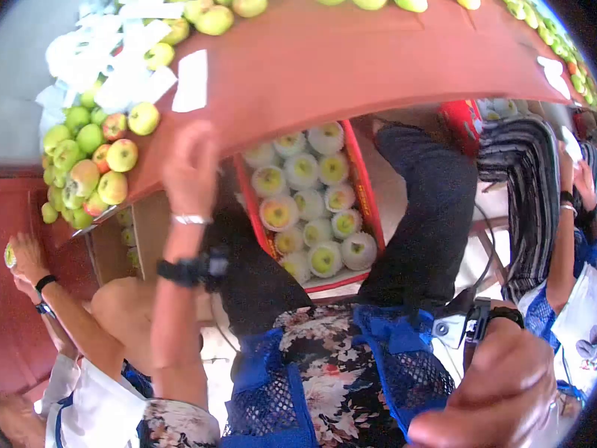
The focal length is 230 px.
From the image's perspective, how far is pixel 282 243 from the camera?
0.568 m

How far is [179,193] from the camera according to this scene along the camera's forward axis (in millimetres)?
233

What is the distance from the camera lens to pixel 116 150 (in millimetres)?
290

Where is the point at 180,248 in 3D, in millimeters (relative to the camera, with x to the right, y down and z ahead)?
(-134, 28, 236)

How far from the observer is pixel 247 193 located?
1.648 ft

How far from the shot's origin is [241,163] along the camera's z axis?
499mm

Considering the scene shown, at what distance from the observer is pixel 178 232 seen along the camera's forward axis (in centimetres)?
23.5

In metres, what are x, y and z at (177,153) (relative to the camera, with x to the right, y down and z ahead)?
(-0.137, -0.082, 0.227)

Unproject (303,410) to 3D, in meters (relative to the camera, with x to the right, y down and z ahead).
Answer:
(0.010, 0.183, 0.170)

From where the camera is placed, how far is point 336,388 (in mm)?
186

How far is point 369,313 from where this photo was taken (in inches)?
12.55

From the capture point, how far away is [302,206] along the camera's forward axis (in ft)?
1.812
